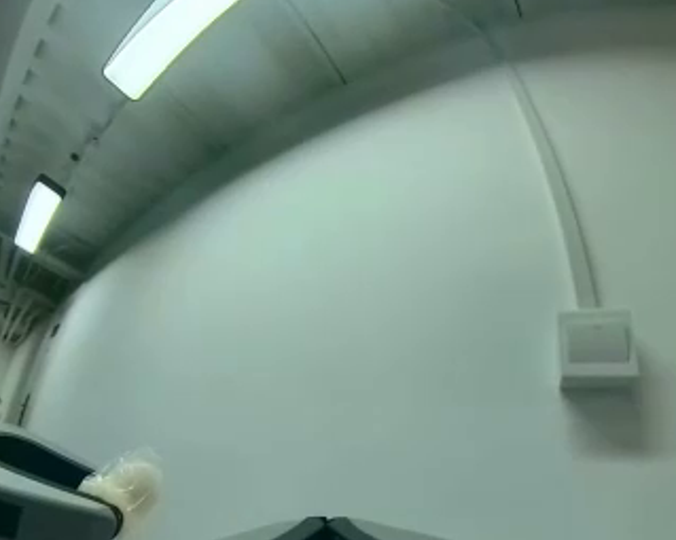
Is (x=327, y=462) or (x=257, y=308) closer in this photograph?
(x=327, y=462)

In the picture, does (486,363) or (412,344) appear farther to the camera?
(412,344)

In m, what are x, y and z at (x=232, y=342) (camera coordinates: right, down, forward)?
(-0.241, 0.155, 0.693)

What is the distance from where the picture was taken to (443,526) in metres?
0.280

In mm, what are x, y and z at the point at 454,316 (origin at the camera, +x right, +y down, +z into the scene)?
(168, 62, 446)

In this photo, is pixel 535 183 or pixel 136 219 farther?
pixel 136 219

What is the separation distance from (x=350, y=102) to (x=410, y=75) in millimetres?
218

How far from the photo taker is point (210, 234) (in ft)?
3.671

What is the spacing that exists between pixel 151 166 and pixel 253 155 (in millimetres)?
883

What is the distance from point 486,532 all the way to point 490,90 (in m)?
0.913

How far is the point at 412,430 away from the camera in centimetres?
37.4

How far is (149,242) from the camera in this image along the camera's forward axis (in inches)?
62.80

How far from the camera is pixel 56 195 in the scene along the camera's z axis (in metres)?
1.574

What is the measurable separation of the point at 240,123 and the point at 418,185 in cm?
121.4

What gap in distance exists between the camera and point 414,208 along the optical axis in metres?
0.628

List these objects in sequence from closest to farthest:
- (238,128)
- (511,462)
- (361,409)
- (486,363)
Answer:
(511,462), (486,363), (361,409), (238,128)

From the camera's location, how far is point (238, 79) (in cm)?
136.4

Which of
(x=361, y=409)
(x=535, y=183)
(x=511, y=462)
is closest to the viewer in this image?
(x=511, y=462)

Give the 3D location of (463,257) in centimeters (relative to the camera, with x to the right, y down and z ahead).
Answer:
(19.7, -2.6, 50.1)

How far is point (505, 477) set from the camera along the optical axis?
283 millimetres

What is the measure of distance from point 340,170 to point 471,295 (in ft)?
1.773

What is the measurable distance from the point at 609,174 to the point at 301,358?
2.000ft

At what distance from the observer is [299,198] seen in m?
0.895
